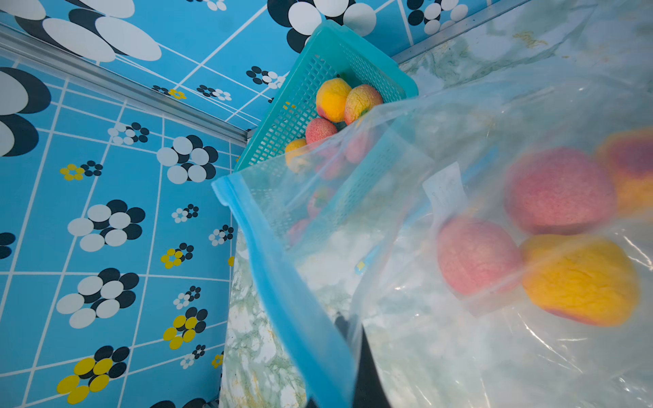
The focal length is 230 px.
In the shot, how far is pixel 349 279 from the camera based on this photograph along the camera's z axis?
1.247 feet

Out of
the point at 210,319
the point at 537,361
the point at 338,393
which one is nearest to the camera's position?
the point at 338,393

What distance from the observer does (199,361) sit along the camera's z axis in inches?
24.05

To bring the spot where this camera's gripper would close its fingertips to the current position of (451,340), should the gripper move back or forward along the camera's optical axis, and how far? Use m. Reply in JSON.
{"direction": "forward", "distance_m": 0.194}

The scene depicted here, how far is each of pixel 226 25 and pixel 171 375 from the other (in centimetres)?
74.0

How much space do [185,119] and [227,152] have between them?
0.134m

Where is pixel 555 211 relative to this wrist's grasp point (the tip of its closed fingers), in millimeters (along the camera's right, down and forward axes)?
(199, -40, 116)

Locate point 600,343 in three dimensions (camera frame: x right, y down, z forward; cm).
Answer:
(24.4, 12.7, 21.3)

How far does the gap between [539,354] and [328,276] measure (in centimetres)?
27.6

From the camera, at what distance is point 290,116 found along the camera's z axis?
1.554 ft

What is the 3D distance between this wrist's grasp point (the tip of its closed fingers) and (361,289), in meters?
0.273

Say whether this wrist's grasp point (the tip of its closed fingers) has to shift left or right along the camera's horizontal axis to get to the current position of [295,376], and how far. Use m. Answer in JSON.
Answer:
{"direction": "left", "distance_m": 0.082}

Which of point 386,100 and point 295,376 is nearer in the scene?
point 386,100

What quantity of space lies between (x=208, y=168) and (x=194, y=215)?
5.23 inches

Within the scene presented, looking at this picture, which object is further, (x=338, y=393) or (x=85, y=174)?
(x=85, y=174)

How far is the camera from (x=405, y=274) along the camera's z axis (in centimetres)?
33.0

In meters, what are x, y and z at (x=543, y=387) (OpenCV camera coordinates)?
(0.210, 0.182, 0.235)

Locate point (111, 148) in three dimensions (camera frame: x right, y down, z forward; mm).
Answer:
(-513, -107, 512)

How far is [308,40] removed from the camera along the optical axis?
1.289ft

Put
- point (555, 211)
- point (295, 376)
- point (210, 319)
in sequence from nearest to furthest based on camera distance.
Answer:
point (555, 211), point (295, 376), point (210, 319)

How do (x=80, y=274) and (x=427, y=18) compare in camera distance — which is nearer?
(x=427, y=18)

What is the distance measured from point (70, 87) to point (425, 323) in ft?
2.556

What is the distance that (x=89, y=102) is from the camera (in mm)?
488

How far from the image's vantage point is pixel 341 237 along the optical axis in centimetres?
39.1

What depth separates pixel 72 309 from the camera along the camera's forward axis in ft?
1.489

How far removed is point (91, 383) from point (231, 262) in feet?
1.091

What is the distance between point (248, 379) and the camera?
19.73 inches
